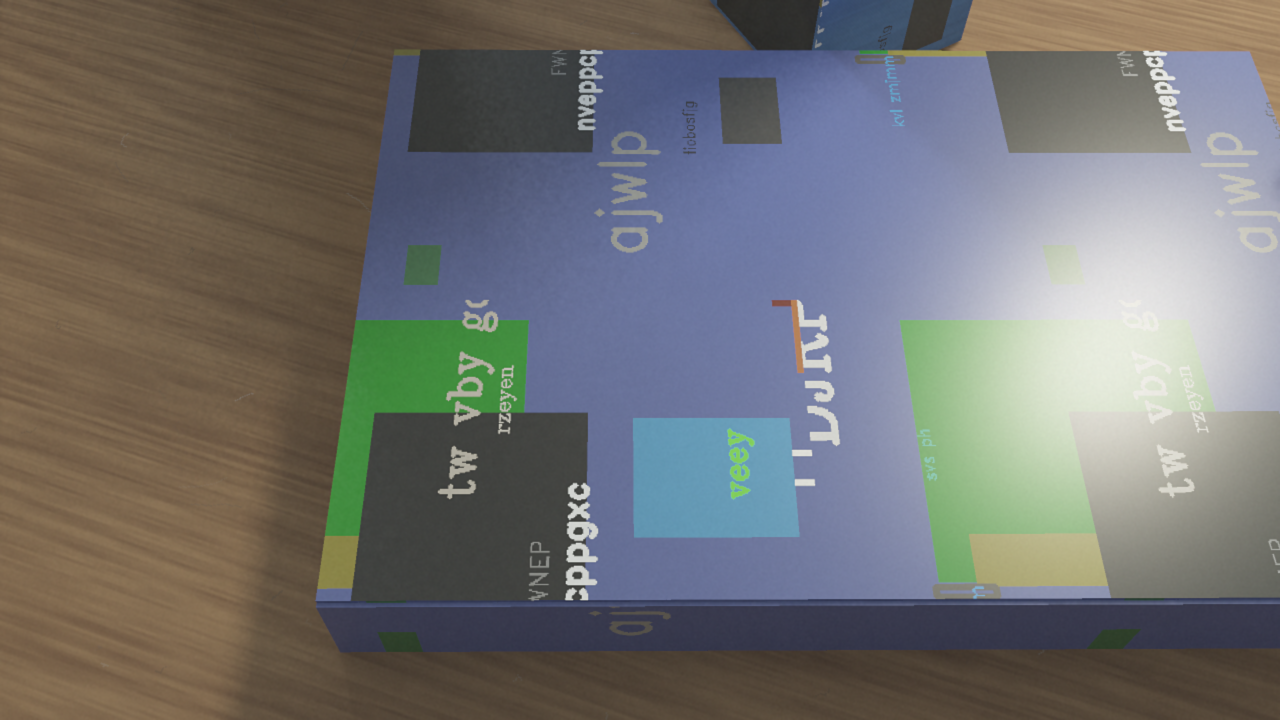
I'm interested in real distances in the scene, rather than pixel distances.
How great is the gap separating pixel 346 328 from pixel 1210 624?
0.22 metres

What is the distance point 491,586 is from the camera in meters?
0.26

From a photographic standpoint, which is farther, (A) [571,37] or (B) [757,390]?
(A) [571,37]

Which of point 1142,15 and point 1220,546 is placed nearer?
point 1220,546

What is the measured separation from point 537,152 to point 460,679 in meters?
0.14

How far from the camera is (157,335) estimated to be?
325 mm

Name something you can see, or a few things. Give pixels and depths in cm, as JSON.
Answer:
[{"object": "book", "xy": [814, 355], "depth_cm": 29.1}]

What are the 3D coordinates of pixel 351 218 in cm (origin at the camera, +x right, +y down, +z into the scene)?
(-8.1, -4.0, 34.7)

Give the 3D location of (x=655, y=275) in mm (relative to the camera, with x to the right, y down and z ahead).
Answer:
(4, -21, 303)

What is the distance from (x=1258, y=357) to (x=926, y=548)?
9.8cm

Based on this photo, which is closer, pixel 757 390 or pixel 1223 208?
pixel 757 390

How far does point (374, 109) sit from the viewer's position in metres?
0.37

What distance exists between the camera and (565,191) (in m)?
0.32

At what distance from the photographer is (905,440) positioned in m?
0.28

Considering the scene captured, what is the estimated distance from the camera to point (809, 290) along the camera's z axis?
30.1 cm

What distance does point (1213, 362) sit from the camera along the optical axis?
29.1cm

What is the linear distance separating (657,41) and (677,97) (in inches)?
2.31

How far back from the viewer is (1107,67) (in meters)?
0.34
